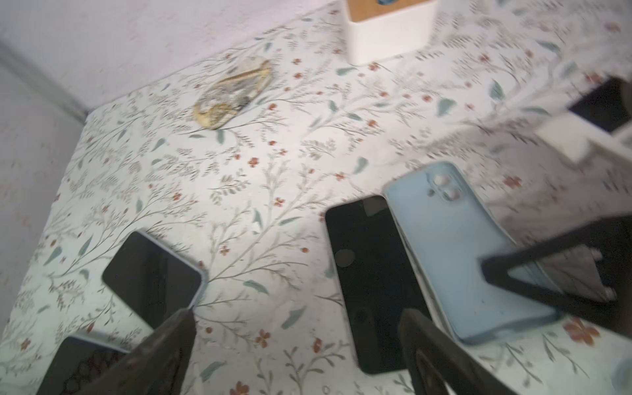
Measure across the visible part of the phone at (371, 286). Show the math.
True size ≈ 6.9 cm
Opposite edges: (342, 293), (415, 276)
Apparent size = √((415 − 342)² + (293 − 276)²) = 75 px
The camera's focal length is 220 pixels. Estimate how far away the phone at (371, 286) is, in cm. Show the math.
Depth = focal length × true size ÷ apparent size = 220 × 6.9 ÷ 75 = 20.2 cm
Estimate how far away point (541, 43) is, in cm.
28.6
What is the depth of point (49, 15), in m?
0.42
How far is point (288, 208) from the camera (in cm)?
27.5
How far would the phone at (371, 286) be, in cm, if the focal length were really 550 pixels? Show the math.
Depth = focal length × true size ÷ apparent size = 550 × 6.9 ÷ 75 = 50.6 cm
